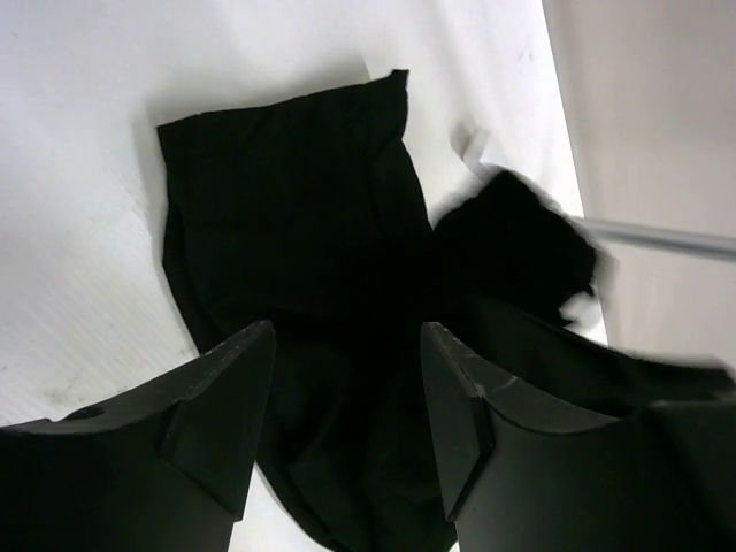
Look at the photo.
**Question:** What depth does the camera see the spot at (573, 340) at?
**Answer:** 22.1 centimetres

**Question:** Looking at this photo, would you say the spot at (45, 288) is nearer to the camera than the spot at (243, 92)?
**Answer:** Yes

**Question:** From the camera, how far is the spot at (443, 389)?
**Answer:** 11.6 centimetres

